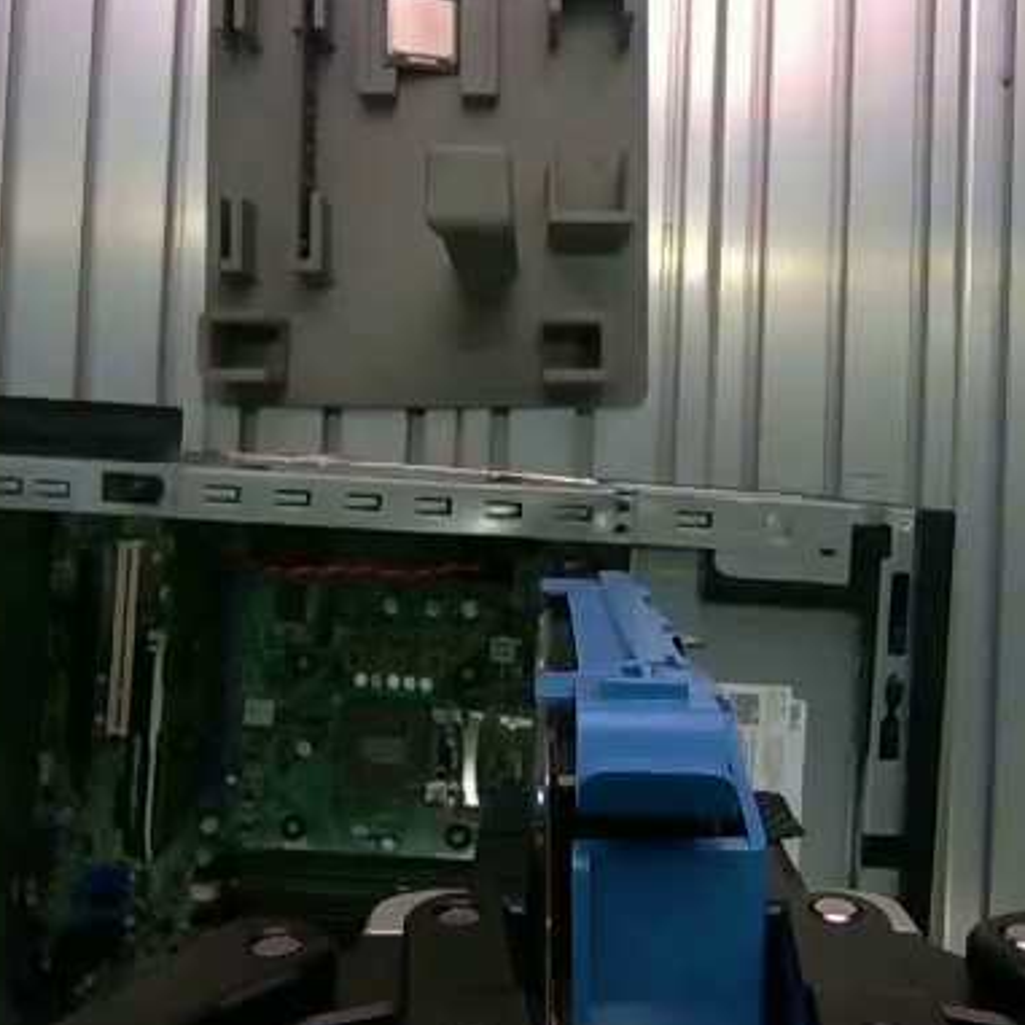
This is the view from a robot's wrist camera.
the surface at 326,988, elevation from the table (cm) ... 41
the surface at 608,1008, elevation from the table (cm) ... 40
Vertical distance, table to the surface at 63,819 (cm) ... 2
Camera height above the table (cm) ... 51
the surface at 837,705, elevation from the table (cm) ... 16
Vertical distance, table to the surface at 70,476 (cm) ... 18
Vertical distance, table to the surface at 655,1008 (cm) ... 40
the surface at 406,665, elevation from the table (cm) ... 2
